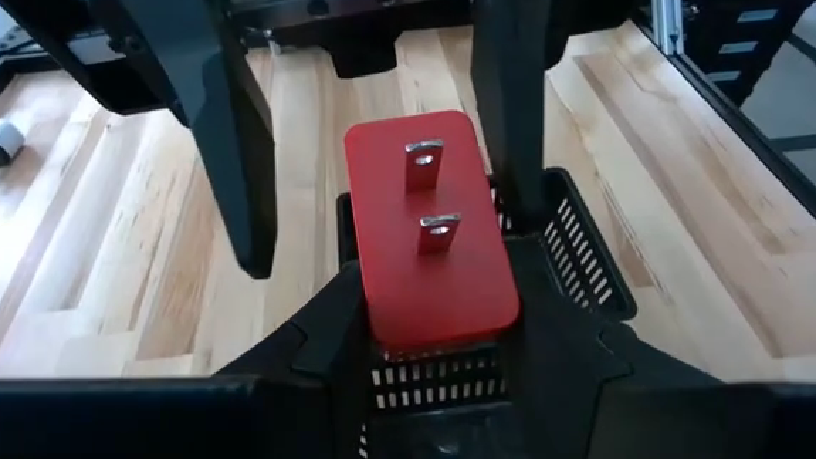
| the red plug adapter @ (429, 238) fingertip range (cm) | 2.6 |
